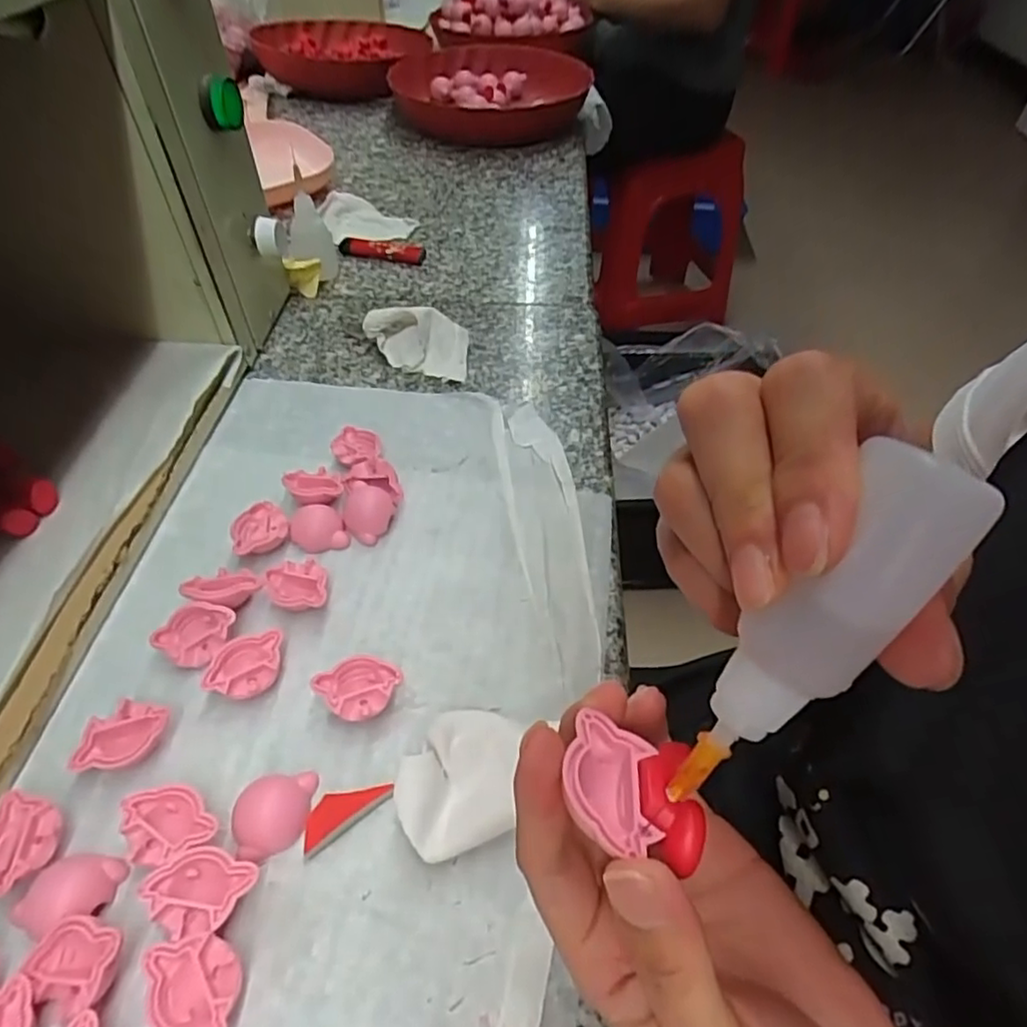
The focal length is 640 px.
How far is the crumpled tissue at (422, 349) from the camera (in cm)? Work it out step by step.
Edges: (361, 324), (468, 349)
Physical size: about 7.6 cm
Size in the image = sqrt((468 - 361)^2 + (349 - 324)^2) = 110 px
Distance = focal length * physical size / size in the image = 640 * 7.6 / 110 = 44.2 cm
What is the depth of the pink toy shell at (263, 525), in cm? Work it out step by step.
Edges: (230, 528), (289, 528)
Physical size: about 3.1 cm
Size in the image = 289 - 230 = 59 px
Distance = focal length * physical size / size in the image = 640 * 3.1 / 59 = 33.6 cm
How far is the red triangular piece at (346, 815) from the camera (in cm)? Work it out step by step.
Edges: (303, 853), (393, 783)
Physical size: about 4.5 cm
Size in the image = sqrt((393 - 303)^2 + (853 - 783)^2) = 114 px
Distance = focal length * physical size / size in the image = 640 * 4.5 / 114 = 25.3 cm
